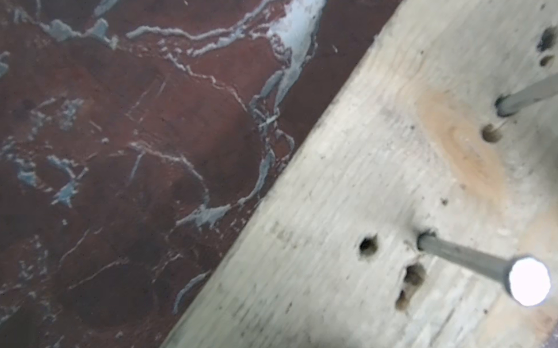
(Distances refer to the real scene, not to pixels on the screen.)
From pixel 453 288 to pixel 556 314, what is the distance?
28 millimetres

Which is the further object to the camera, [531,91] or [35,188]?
[35,188]

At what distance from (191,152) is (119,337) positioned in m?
0.066

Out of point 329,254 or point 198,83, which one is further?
point 198,83

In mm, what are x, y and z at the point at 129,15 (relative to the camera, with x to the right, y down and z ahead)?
(-54, -54, 147)

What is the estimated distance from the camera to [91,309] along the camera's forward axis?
0.143 m

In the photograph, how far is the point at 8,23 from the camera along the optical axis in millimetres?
150

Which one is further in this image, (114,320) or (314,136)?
(114,320)

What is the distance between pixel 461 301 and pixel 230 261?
61mm

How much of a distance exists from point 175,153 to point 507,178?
0.108 metres

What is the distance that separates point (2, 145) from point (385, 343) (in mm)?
145

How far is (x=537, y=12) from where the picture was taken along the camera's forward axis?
9.9cm

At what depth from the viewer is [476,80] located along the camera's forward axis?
0.100m

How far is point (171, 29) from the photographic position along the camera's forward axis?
14.6cm

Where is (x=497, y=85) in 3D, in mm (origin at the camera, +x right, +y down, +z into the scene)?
(59, -22, 99)

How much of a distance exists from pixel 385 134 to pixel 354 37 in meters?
0.056

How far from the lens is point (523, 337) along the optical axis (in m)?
0.096

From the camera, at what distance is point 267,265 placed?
3.97 inches

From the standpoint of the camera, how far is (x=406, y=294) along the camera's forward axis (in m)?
0.100

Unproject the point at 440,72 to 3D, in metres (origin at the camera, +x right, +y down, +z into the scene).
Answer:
(0.044, -0.026, 0.100)

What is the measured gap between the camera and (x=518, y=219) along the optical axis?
0.319 feet
